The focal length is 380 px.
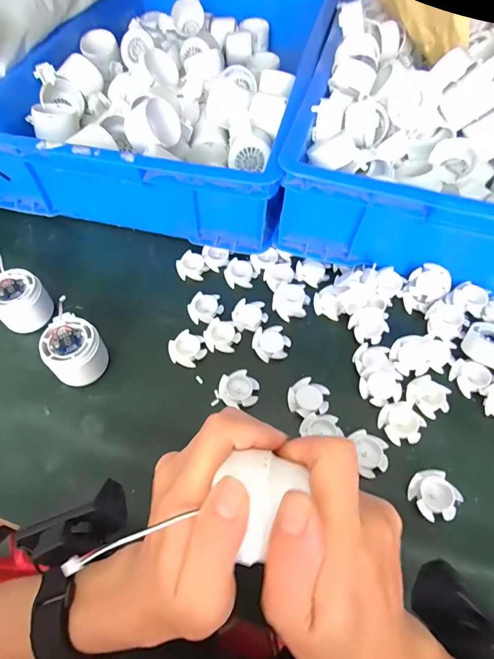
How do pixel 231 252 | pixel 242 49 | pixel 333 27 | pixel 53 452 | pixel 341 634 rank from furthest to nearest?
pixel 242 49 → pixel 333 27 → pixel 231 252 → pixel 53 452 → pixel 341 634

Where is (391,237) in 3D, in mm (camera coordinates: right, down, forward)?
(158, -101, 438)

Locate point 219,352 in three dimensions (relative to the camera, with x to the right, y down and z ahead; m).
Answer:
(-0.031, 0.026, 0.433)

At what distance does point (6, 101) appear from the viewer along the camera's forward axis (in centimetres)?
50.9

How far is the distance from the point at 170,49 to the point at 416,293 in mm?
562

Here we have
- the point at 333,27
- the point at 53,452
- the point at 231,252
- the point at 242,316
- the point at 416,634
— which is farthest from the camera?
the point at 333,27

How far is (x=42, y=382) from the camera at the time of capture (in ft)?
1.325

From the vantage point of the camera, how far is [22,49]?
534 millimetres

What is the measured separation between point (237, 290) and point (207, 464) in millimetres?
322

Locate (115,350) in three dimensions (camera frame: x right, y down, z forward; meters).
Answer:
(-0.150, 0.024, 0.430)

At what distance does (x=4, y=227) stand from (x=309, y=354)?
1.481ft

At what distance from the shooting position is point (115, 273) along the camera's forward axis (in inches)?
19.36

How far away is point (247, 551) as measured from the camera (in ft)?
0.575

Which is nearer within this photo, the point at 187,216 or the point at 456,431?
the point at 456,431

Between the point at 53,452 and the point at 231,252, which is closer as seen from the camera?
the point at 53,452

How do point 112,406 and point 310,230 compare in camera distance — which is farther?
point 310,230

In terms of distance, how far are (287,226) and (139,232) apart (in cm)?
21.2

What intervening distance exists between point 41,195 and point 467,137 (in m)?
0.549

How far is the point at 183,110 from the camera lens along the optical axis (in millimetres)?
541

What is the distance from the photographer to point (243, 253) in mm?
494

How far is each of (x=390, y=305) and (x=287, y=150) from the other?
0.207m

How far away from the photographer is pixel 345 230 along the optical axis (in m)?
0.442

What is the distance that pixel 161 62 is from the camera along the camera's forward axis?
56.5cm
